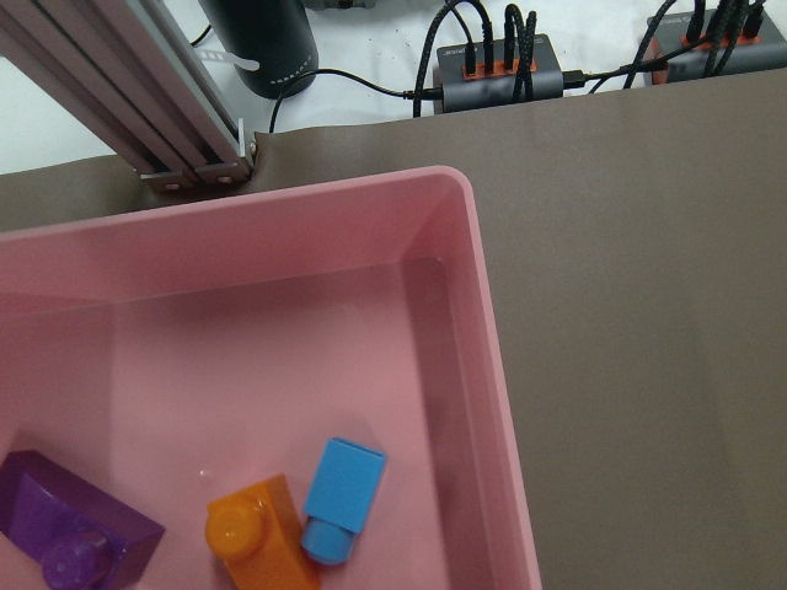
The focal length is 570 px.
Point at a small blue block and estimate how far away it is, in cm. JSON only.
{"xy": [346, 482], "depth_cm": 28.5}
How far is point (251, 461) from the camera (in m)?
0.322
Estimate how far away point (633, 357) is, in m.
0.322
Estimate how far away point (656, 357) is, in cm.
32.1
